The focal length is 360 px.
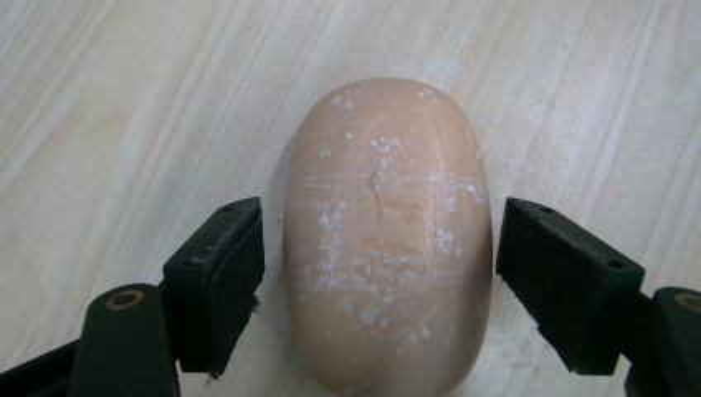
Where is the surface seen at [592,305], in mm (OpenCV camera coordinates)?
(45, 20, 66)

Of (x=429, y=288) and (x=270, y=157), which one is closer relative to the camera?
(x=429, y=288)

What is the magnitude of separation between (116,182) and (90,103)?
0.103 ft

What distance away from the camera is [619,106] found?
0.122 metres

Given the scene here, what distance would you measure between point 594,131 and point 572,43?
0.106 ft

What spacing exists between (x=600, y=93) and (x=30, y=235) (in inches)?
7.95

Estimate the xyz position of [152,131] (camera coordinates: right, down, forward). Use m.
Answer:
(-0.069, -0.024, 0.125)

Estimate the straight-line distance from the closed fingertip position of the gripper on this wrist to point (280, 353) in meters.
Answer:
0.053

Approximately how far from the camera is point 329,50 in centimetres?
12.7

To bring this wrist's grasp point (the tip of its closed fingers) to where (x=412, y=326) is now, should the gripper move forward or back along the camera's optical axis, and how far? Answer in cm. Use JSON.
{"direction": "back", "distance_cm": 2.4}

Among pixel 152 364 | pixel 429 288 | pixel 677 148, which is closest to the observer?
pixel 152 364

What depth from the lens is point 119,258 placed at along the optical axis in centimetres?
12.0

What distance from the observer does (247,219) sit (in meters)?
0.083

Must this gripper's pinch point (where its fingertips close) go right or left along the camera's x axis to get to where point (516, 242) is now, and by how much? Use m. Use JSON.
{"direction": "right", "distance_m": 0.031}

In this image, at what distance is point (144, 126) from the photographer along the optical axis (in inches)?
4.94

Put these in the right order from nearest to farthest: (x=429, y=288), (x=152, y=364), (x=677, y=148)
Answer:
(x=152, y=364)
(x=429, y=288)
(x=677, y=148)

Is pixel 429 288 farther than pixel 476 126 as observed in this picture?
No

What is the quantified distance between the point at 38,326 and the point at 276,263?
0.083 m

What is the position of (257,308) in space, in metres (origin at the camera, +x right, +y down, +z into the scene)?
(-0.031, 0.036, 0.117)

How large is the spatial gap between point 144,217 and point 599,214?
152 millimetres

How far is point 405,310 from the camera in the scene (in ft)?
0.296

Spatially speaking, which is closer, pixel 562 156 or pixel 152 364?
pixel 152 364

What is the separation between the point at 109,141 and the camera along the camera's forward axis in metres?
0.125

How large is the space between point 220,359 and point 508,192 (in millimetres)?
98

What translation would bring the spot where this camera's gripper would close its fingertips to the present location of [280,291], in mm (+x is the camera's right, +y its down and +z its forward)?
(-33, 23, 4)

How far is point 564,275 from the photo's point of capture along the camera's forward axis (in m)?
0.072

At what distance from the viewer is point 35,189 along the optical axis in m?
0.124
